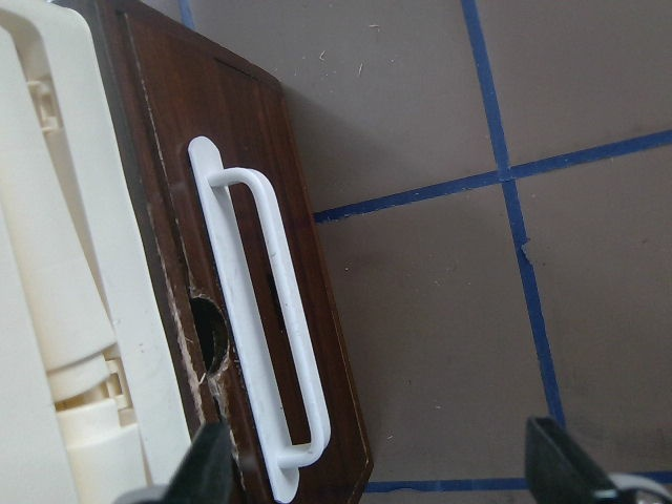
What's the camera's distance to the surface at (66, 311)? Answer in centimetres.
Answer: The camera is 18.1 centimetres from the surface at (66, 311).
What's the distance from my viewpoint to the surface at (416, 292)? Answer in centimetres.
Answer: Its depth is about 39.8 centimetres.
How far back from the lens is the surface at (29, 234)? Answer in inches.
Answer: 6.9 inches, roughly.
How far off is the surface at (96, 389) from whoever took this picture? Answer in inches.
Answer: About 7.6 inches.
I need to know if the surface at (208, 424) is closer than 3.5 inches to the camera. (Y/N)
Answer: N
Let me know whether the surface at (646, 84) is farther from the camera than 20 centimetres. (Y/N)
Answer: Y
